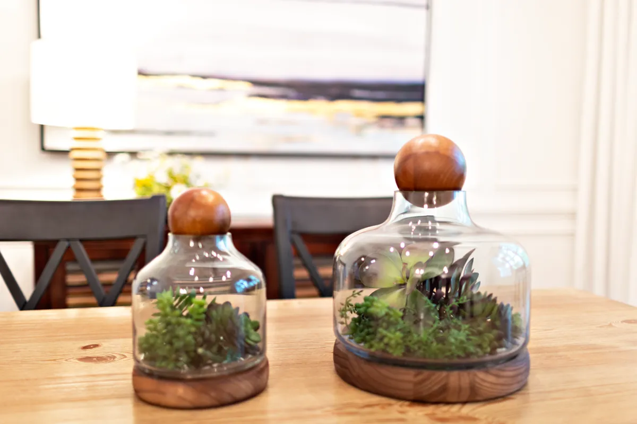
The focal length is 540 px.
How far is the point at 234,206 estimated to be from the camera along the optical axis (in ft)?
8.34

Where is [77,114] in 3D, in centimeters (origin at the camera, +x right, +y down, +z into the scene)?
(-84, -34, 190)

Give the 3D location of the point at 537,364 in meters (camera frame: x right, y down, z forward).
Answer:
(0.29, 0.20, 0.71)

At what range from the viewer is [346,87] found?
261 centimetres

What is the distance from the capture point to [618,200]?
267cm

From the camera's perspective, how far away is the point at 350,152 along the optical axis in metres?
2.63

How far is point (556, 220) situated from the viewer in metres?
2.90

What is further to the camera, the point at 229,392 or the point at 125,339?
the point at 125,339

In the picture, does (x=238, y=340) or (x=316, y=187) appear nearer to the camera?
(x=238, y=340)

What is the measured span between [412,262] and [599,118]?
8.39ft

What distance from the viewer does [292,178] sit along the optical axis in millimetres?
2602

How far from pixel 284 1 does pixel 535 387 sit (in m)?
2.27

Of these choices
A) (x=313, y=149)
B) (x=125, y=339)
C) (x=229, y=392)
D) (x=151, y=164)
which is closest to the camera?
(x=229, y=392)

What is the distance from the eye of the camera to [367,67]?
103 inches

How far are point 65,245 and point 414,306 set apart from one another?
0.92 m

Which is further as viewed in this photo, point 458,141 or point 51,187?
point 458,141

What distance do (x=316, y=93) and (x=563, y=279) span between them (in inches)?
65.7

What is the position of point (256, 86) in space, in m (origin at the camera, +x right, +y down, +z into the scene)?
(-0.29, -0.58, 2.51)

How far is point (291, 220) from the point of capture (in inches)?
53.6

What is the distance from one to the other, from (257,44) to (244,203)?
0.74 meters

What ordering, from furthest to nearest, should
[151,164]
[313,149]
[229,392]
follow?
1. [313,149]
2. [151,164]
3. [229,392]

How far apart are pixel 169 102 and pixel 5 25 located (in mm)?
726

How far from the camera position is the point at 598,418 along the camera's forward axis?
54 centimetres
